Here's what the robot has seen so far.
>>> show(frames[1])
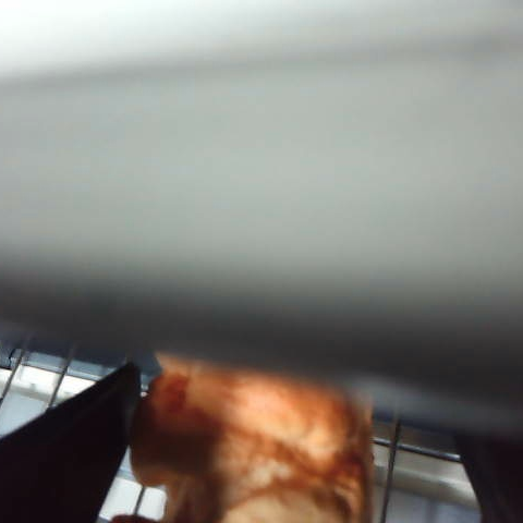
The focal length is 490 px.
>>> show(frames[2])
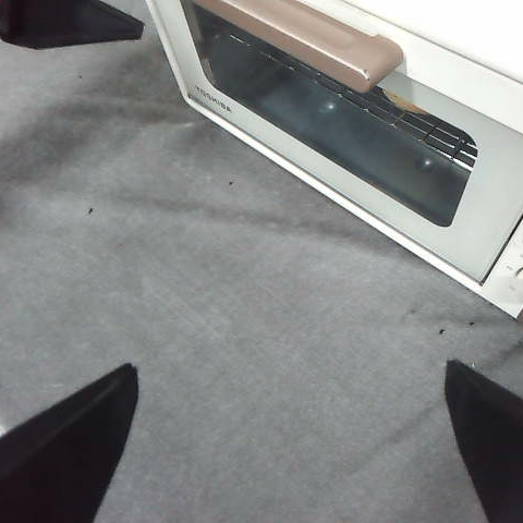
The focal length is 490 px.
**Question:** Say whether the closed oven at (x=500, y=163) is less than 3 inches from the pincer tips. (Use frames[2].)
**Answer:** no

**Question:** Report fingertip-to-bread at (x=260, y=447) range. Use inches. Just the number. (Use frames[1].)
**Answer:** 1.2

